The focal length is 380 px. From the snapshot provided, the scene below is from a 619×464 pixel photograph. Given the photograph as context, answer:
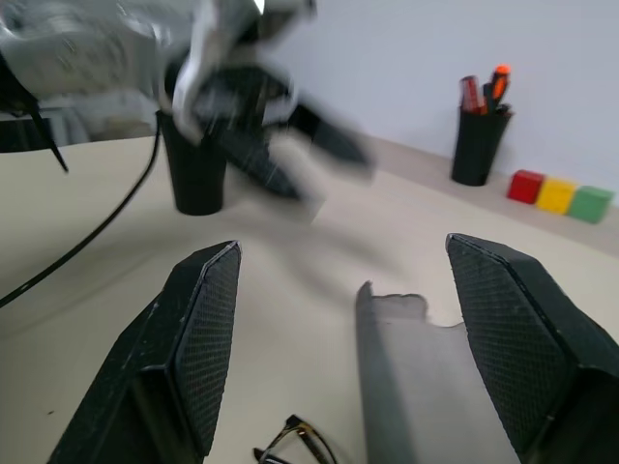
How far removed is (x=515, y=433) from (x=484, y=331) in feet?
0.066

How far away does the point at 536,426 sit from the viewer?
0.064m

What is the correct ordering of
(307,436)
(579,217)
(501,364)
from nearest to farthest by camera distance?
(501,364) < (307,436) < (579,217)

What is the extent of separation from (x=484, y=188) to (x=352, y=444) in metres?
0.523

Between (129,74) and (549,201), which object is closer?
(129,74)

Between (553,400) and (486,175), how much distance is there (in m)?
0.631

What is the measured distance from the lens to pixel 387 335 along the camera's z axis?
0.946 feet

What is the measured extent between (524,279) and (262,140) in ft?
0.626

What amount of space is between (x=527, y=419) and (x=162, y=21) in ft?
0.958

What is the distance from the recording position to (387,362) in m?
0.268

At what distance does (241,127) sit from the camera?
0.233m

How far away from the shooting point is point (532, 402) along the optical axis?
6.5 cm

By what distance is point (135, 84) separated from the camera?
26.9 centimetres

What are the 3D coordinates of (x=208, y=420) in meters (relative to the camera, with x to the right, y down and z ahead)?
(-0.019, 0.036, 0.072)

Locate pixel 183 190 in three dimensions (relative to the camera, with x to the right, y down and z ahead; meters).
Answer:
(-0.142, -0.047, 0.437)

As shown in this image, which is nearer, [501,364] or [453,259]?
[501,364]

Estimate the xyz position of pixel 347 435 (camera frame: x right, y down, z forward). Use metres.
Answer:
(0.023, 0.118, 0.221)

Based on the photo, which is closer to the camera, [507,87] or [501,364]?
[501,364]

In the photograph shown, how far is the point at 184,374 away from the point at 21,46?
271mm

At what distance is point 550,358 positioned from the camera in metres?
0.061

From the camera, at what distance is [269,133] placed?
0.254m

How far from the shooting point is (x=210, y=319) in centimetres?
7.5

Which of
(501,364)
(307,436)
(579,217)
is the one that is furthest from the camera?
(579,217)
